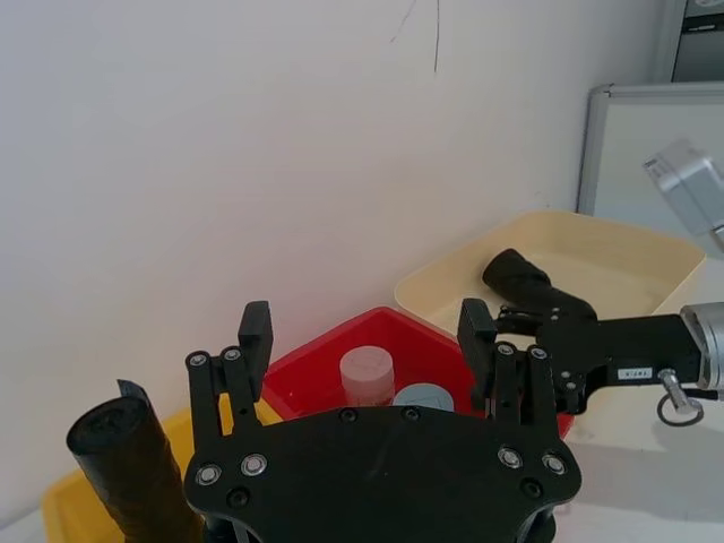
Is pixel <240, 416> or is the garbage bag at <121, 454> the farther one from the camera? the garbage bag at <121, 454>
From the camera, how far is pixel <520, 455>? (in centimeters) ~10.2 cm
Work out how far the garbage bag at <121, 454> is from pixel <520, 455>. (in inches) ~9.7 in
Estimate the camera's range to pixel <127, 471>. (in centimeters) ~26.5 cm
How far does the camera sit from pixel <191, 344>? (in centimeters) ~46.9 cm
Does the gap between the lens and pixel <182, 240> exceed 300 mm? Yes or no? yes
